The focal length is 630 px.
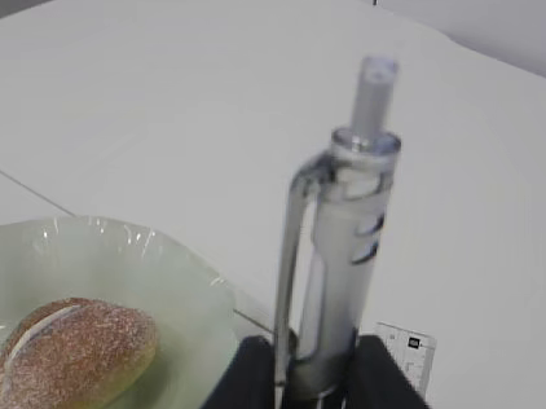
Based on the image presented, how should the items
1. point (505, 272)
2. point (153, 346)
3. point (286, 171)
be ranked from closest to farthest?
point (153, 346)
point (505, 272)
point (286, 171)

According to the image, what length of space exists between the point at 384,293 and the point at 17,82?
453mm

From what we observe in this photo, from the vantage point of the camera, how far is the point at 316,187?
9.4cm

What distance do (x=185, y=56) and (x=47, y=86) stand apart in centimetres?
16.7

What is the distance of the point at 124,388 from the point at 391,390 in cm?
33.0

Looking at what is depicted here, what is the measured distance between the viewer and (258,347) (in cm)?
11.1

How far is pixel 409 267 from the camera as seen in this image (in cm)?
53.3

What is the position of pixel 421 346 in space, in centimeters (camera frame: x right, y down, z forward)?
(6.9, 6.6, 29.1)

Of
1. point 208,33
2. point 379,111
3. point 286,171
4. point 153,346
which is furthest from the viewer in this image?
point 208,33

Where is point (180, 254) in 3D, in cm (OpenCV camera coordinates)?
(-6.4, 3.5, 44.6)

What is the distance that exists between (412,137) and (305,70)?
17.1 centimetres

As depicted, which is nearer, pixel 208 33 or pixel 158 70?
pixel 158 70

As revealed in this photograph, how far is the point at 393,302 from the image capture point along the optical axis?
1.640 feet

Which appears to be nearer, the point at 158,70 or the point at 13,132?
the point at 13,132

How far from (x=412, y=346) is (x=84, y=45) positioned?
613 mm

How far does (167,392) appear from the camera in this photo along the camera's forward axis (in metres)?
0.414

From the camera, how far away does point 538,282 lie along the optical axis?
1.744 feet

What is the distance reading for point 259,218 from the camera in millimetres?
563

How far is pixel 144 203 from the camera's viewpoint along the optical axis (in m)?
0.565

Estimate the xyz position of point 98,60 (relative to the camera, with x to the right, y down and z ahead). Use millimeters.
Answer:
(-199, -165, 751)

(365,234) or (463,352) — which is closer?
(365,234)

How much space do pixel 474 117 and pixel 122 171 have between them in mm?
409

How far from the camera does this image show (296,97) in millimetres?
732
